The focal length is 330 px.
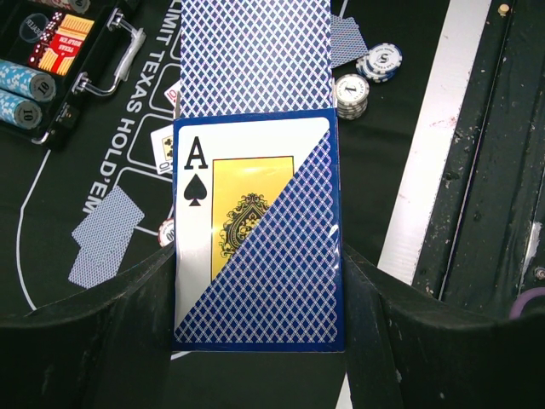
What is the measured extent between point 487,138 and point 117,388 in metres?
0.41

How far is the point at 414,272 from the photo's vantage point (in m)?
0.34

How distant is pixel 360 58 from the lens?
39.9 centimetres

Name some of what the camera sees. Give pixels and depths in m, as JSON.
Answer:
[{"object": "deck", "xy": [256, 170], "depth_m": 0.127}]

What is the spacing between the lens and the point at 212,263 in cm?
12.3

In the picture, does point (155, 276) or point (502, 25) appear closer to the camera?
point (155, 276)

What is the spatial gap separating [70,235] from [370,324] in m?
0.46

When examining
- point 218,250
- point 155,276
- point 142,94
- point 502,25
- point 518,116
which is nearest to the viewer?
point 155,276

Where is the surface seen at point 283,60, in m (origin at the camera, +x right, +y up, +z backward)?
(0.003, 0.061, -0.137)

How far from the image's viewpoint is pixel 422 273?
342 mm

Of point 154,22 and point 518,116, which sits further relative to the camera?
point 154,22

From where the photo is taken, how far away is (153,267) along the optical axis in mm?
106

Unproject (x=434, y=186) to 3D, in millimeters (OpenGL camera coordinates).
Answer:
(172, 24, -356)

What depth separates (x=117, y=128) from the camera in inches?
17.90

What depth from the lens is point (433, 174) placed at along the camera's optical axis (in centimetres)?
35.9

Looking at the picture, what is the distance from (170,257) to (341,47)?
0.38m

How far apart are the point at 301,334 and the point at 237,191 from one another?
0.06 m

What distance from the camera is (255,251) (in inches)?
4.82
